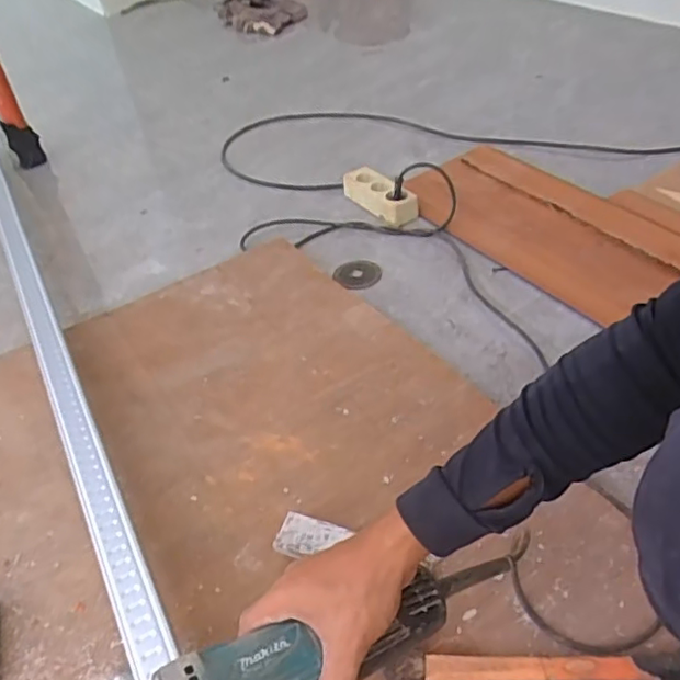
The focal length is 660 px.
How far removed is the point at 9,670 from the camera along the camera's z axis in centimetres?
60.8

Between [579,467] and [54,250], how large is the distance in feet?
4.00

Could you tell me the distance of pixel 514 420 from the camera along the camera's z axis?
424 mm

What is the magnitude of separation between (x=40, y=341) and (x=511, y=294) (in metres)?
0.64

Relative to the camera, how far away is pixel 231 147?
4.865ft

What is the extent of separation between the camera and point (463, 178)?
1.22m

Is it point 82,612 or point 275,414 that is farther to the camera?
point 275,414

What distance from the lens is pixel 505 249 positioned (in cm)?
107.0

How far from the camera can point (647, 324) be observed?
1.273 feet

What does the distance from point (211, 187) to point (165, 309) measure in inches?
18.96

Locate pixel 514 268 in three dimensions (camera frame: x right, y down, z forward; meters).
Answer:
(0.276, -0.113, 1.038)

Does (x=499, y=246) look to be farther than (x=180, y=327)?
Yes

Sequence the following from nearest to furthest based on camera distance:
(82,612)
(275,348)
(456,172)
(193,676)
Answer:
(193,676) < (82,612) < (275,348) < (456,172)

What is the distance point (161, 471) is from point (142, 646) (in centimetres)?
25.8

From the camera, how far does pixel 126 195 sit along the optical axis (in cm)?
137.8

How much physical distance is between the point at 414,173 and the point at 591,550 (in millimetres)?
759

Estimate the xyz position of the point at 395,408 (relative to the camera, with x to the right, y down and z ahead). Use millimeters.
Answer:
(66, 81, 777)

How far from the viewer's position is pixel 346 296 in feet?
3.23

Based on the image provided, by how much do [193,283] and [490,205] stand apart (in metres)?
0.52

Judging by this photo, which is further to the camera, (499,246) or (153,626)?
(499,246)

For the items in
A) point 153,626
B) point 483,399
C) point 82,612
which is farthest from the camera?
point 483,399

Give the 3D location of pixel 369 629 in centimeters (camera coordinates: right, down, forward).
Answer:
(1.9, 18.5, 41.5)

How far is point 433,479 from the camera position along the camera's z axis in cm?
43.9
